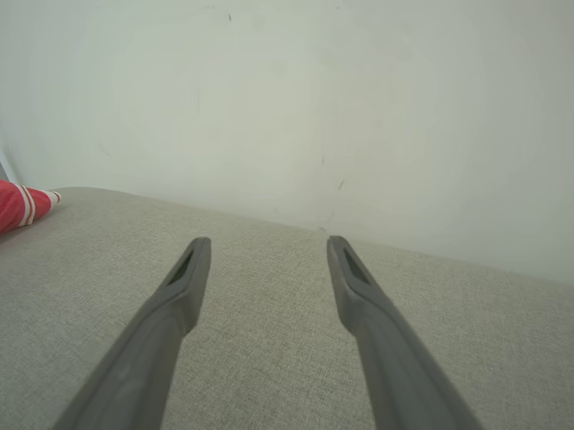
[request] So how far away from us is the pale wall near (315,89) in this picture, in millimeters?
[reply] Estimated at 422 millimeters.
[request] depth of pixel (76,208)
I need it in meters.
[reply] Maybe 0.393 meters.
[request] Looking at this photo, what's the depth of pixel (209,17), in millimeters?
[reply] That's 435 millimeters.
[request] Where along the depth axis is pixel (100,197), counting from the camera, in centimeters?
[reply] Depth: 42.7 centimeters.
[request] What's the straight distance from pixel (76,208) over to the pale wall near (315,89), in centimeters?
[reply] About 37.4 centimeters apart.
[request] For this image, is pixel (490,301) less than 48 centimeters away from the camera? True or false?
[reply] true
